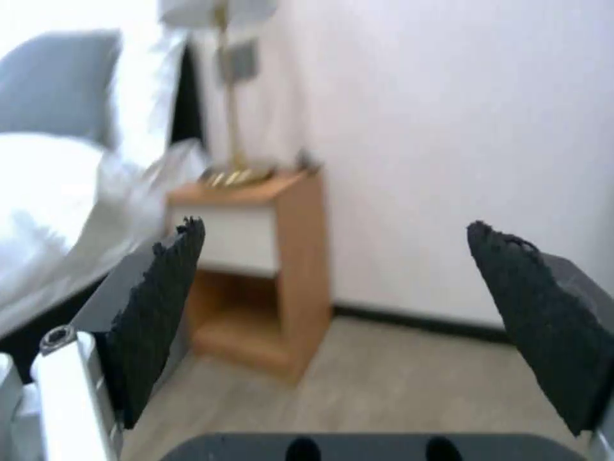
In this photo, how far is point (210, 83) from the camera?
1181 mm

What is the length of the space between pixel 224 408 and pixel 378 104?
803mm

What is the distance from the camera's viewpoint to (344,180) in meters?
1.043

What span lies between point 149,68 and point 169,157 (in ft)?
0.807

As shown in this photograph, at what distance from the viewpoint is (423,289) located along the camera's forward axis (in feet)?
3.296

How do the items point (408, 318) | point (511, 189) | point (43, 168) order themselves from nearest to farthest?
point (43, 168), point (511, 189), point (408, 318)

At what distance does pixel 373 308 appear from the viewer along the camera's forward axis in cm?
109.5

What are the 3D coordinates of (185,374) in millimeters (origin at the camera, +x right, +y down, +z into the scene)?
(-391, 345, 993)

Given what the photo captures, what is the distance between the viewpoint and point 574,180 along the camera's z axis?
2.549 ft

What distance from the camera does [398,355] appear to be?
963 mm

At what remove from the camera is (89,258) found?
75.4 centimetres

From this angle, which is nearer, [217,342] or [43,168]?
[43,168]

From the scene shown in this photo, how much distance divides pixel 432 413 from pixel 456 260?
1.144ft

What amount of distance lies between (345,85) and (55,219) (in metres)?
0.799

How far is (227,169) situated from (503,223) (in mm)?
840

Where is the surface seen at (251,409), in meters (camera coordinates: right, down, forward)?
(-0.155, 0.369, 0.856)

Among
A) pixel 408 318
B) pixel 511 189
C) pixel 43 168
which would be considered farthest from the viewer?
pixel 408 318

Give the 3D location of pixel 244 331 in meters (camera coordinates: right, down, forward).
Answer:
(-0.212, 0.250, 1.034)

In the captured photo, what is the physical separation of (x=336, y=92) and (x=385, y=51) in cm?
17.3

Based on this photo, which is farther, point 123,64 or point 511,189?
point 123,64

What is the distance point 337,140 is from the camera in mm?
1025

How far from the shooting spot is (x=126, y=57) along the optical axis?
1.062 metres

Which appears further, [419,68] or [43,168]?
[419,68]
